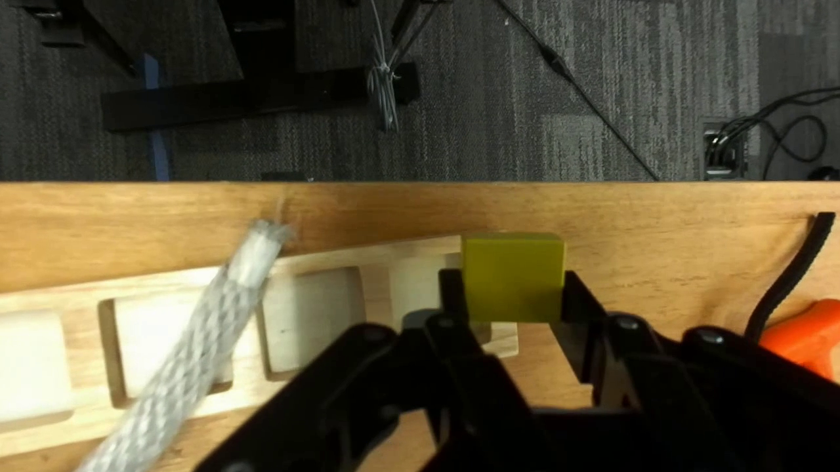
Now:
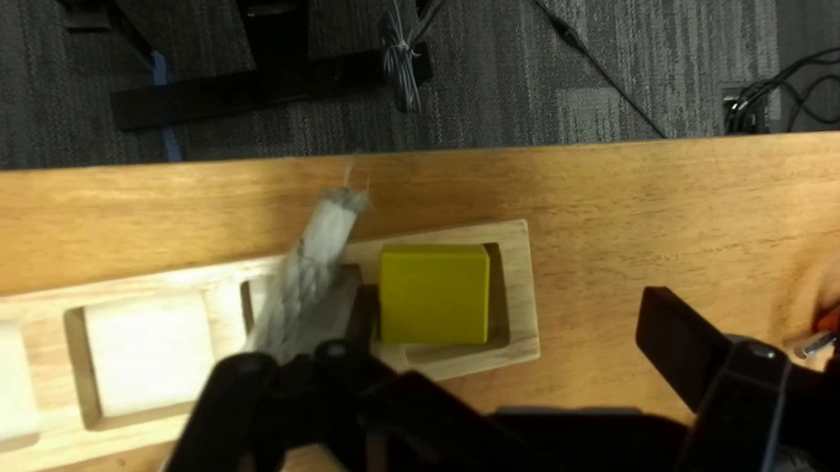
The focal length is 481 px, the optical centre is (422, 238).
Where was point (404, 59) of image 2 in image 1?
[385, 81]
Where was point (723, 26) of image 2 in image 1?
[707, 63]
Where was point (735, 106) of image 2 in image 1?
[715, 140]
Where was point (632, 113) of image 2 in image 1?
[615, 142]
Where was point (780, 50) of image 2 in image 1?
[761, 89]
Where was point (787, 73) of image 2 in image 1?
[767, 111]
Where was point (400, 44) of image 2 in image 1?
[381, 66]
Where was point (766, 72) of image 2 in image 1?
[747, 109]
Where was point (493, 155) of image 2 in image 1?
[418, 189]
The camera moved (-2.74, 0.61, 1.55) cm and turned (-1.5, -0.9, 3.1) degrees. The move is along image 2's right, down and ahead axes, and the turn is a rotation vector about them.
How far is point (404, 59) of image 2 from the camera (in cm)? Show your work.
Match in image 1: (385, 81)
Lens distortion: small
Corrected for the turn = (385, 81) rotated by (1.5, 0.9, -3.1) degrees = (383, 69)
Parallax in x = 383 - 404 = -21 px
Pixels from centre = 383 - 422 = -39 px
Depth = (focal length · move right - pixels from centre · move ahead) / parallax = (481 · (-2.74) - (-39) · 1.55) / (-21) = (-1317.94 - (-60.45)) / (-21) = -1257.49 / (-21) = 59.9 cm
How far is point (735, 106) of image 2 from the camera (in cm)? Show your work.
Match in image 1: (715, 140)
Lens distortion: small
Corrected for the turn = (715, 140) rotated by (1.5, 0.9, -3.1) degrees = (721, 110)
Parallax in x = 721 - 735 = -14 px
Pixels from centre = 721 - 422 = 299 px
Depth = (focal length · move right - pixels from centre · move ahead) / parallax = (481 · (-2.74) - 299 · 1.55) / (-14) = (-1317.94 - 463.45) / (-14) = -1781.39 / (-14) = 127.2 cm
